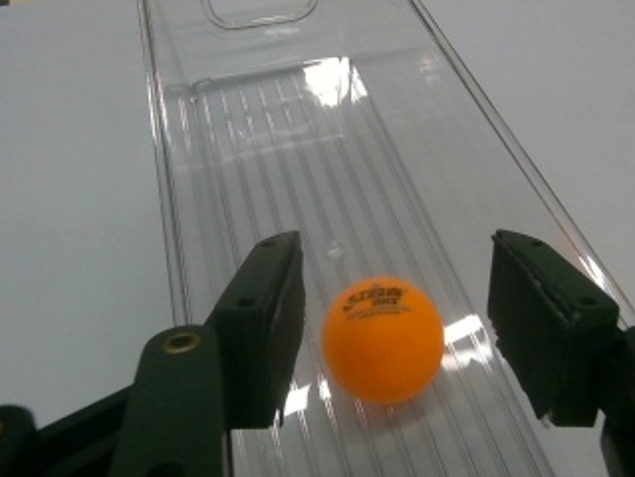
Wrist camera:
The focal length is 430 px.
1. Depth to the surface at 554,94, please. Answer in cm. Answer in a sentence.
The camera is separated from the surface at 554,94 by 23.4cm.
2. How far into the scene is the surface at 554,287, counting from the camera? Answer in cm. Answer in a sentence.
The distance between the lens and the surface at 554,287 is 7.2cm.
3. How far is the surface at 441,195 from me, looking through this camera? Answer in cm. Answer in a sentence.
By my estimate, the surface at 441,195 is 20.1cm from the camera.
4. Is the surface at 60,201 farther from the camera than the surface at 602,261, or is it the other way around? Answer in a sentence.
Ranking the surface at 60,201 and the surface at 602,261 by depth, the farther comes out as the surface at 60,201.
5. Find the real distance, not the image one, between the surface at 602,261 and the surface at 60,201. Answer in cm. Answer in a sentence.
A string stretched from the surface at 602,261 to the surface at 60,201 would measure 24.8cm.
